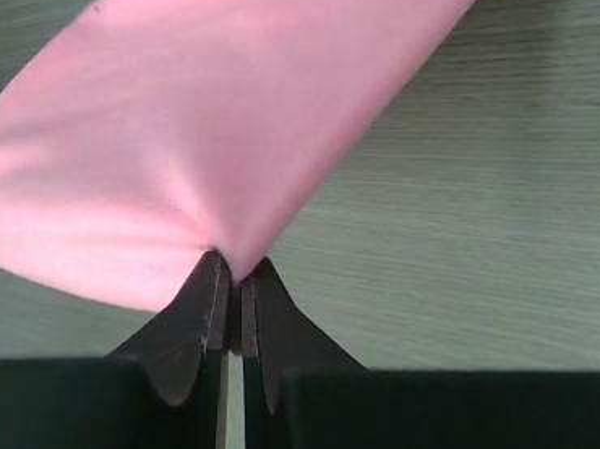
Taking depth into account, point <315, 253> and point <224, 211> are 18 centimetres apart.
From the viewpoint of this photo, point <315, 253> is 33 centimetres away.
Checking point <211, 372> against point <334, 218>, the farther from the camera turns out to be point <334, 218>.
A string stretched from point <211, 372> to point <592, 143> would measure 22 centimetres.
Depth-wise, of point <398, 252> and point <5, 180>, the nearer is point <5, 180>.
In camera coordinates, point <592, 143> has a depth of 25 centimetres.
